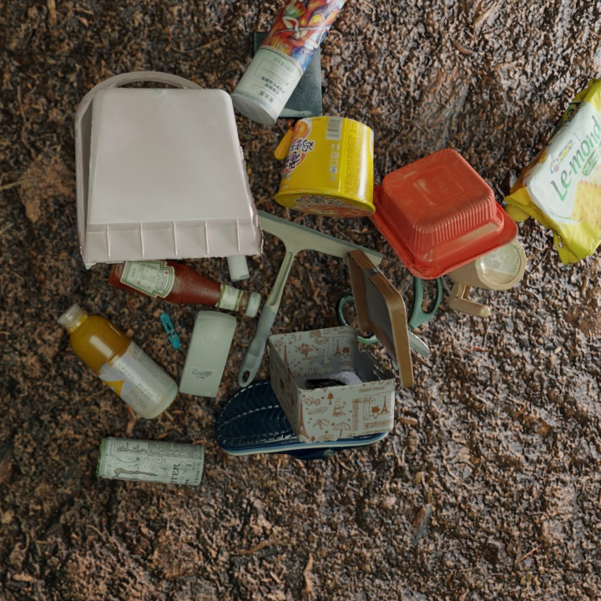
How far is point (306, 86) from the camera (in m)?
1.052
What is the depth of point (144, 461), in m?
1.050
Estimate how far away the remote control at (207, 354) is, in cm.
106.9
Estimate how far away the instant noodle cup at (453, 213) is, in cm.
105.3
